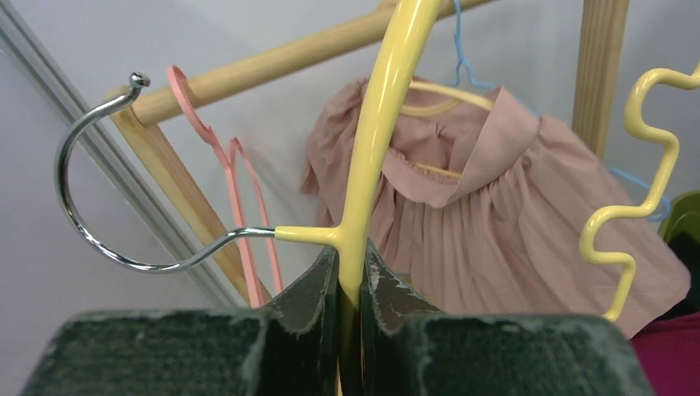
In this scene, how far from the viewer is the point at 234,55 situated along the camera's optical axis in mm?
513

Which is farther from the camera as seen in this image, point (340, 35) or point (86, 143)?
point (86, 143)

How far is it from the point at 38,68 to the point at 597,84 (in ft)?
2.412

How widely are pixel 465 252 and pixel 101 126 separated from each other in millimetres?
566

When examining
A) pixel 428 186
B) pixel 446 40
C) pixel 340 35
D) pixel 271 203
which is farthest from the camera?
pixel 271 203

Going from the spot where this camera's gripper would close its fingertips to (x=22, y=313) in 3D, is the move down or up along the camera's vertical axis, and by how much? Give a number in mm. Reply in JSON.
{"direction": "down", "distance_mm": 112}

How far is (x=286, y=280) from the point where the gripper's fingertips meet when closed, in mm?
675

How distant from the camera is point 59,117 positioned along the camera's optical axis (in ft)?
1.696

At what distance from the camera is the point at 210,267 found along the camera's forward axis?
0.740 metres

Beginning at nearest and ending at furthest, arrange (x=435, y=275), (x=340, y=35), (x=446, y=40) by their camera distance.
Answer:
(x=340, y=35), (x=435, y=275), (x=446, y=40)

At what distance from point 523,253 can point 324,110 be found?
0.994 ft

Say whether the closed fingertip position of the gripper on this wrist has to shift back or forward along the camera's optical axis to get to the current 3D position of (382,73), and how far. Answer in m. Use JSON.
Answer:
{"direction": "back", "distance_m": 0.066}

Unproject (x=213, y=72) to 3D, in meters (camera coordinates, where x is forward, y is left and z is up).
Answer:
(0.329, 0.132, 0.118)

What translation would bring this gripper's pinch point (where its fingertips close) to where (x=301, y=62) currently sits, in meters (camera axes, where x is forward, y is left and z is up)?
(0.190, 0.049, 0.149)

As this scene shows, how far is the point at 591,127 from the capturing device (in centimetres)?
47.7

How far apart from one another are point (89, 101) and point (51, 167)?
0.114 metres

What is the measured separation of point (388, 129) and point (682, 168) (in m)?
0.894

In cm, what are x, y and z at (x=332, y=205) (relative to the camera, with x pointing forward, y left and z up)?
(55.1, 3.6, -0.9)

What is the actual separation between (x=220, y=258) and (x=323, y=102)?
0.293 meters

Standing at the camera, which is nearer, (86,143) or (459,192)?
(459,192)

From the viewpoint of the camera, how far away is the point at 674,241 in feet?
1.969

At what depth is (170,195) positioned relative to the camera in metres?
0.363

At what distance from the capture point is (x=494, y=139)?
31.5 cm

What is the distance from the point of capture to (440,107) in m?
0.375

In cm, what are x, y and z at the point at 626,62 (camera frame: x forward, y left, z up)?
(57.2, -43.8, 22.2)

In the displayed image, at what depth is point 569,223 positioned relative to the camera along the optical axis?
30.6 centimetres
